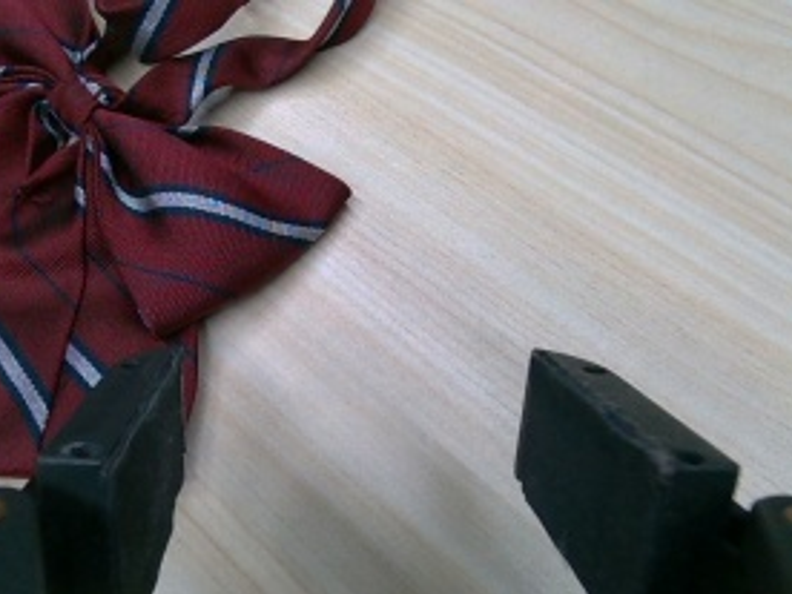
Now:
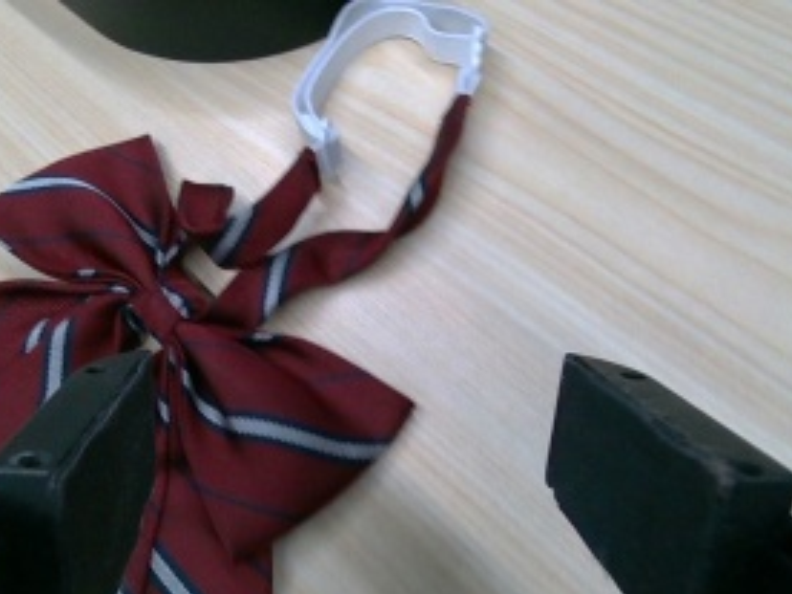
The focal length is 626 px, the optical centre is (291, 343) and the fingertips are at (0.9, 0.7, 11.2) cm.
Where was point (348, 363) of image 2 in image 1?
[280, 150]
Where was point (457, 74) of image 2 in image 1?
out of view
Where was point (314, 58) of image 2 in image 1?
out of view
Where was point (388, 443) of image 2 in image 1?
[325, 228]
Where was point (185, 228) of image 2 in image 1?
[101, 15]
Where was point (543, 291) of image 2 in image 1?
[481, 92]
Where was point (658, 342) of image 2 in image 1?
[598, 134]
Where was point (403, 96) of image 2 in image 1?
out of view
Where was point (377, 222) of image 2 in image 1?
[305, 31]
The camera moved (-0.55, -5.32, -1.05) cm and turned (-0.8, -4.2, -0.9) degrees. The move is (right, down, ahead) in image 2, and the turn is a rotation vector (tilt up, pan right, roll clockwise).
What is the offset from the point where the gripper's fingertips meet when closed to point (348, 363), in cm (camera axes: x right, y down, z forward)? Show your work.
Same point in image 1: (280, 150)
Lens distortion: small
Without the rotation = (280, 150) rotated by (0.8, 4.2, 0.9) degrees = (329, 140)
Parallax in y = 140 - 363 = -223 px
Pixels from centre = 140 - 343 = -203 px
Depth = (focal length * move down - pixels from centre * move ahead) / parallax = (626 * (-5.32) - (-203) * (-1.05)) / (-223) = (-3330.32 - 213.15) / (-223) = -3543.47 / (-223) = 15.9 cm
Right of the camera = (x - centre x) * depth / focal length = (348 - 291) * 15.9 / 626 = 1.4 cm
Down from the camera = (y - centre y) * depth / focal length = (363 - 343) * 15.9 / 626 = 0.5 cm
Offset = (right, down, depth) - fingertips = (1.4, 0.5, 15.9) - (0.9, 0.7, 11.2) = (0.5, -0.2, 4.7) cm
Is that point where the fingertips would close? no
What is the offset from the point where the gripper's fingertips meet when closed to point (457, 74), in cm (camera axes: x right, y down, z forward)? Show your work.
Same point in image 1: out of view, so can't triangulate
Depth by eye ~ 19.5 cm
Right of the camera = (x - centre x) * depth / focal length = (457 - 291) * 19.5 / 626 = 5.2 cm
Down from the camera = (y - centre y) * depth / focal length = (74 - 343) * 19.5 / 626 = -8.4 cm
Offset = (right, down, depth) - fingertips = (5.2, -8.4, 19.5) - (0.9, 0.7, 11.2) = (4.3, -9.1, 8.3) cm
Is that point where the fingertips would close? no
